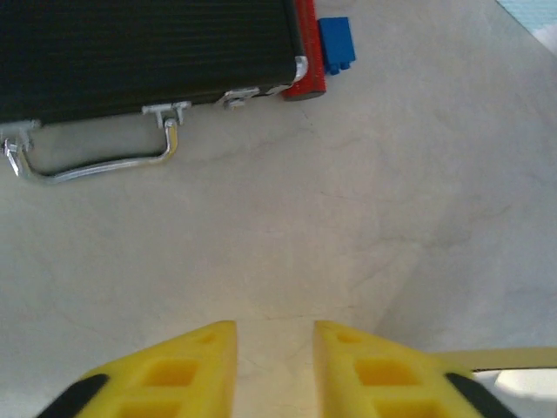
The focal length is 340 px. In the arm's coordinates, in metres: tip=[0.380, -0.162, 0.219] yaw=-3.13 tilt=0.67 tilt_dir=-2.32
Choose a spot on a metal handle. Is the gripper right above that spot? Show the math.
Metal handle: pixel (14, 150)
Spot straight below the gripper: (153, 259)
Offset right in the image ≈ -0.085 m
Offset up in the image ≈ 0.074 m
Image right, in the arm's axes = (cos(yaw), sin(yaw)) = (cos(-3.13), sin(-3.13)) = (-1.000, -0.012)
Image up, in the arm's axes = (-sin(yaw), cos(yaw)) = (0.012, -1.000)
Move = offset right × image right + offset up × image up = -0.085 × (-1.000, -0.012) + 0.074 × (0.012, -1.000) = (0.086, -0.073) m
New position = tip + move = (0.380, -0.162) + (0.086, -0.073) = (0.466, -0.235) m
Length of the move = √(0.086² + (-0.073)²) = 0.113 m
Lined up (within 0.02 m)? 0.113 ≥ 0.02, so no
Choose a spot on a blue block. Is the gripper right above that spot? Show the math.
Blue block: pixel (337, 45)
Spot straight below the gripper: (153, 259)
Offset right in the image ≈ 0.146 m
Offset up in the image ≈ 0.181 m
Image right, in the arm's axes = (cos(yaw), sin(yaw)) = (cos(-3.13), sin(-3.13)) = (-1.000, -0.012)
Image up, in the arm's axes = (-sin(yaw), cos(yaw)) = (0.012, -1.000)
Move = offset right × image right + offset up × image up = 0.146 × (-1.000, -0.012) + 0.181 × (0.012, -1.000) = (-0.144, -0.183) m
New position = tip + move = (0.380, -0.162) + (-0.144, -0.183) = (0.236, -0.345) m
Length of the move = √((-0.144)² + (-0.183)²) = 0.233 m
Lined up (within 0.02 m)? 0.233 ≥ 0.02, so no
